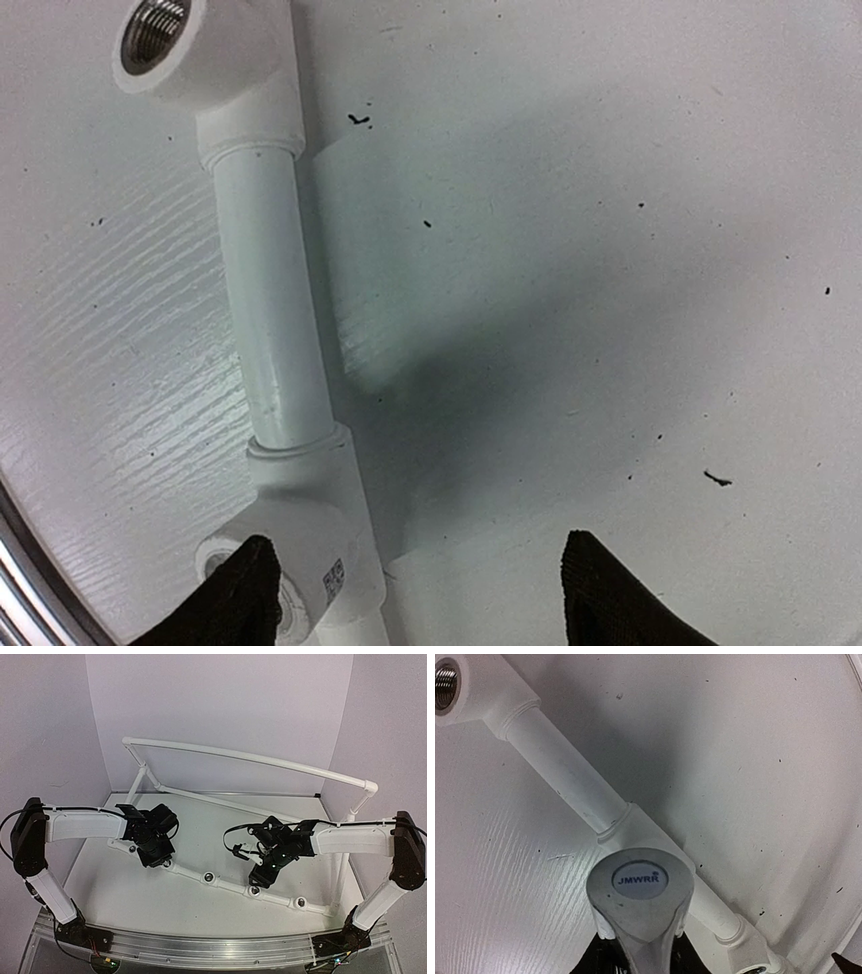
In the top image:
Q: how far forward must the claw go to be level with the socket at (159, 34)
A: I'd say 57 millimetres.
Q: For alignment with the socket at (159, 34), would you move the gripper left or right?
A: Left.
